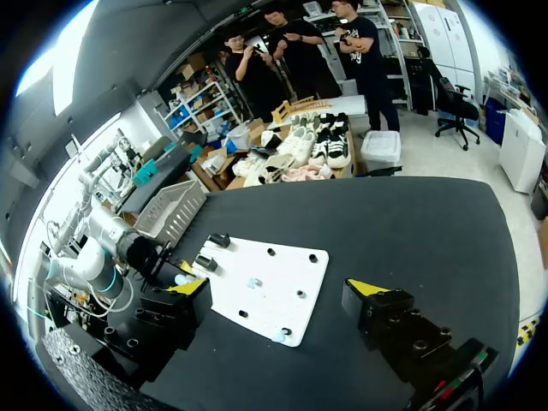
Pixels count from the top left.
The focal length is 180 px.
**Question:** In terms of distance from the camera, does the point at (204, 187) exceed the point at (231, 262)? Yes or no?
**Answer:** Yes

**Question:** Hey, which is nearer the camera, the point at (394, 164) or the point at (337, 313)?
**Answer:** point at (337, 313)

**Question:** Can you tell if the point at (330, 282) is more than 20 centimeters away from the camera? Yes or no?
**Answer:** Yes

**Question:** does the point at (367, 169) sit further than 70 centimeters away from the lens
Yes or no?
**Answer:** Yes

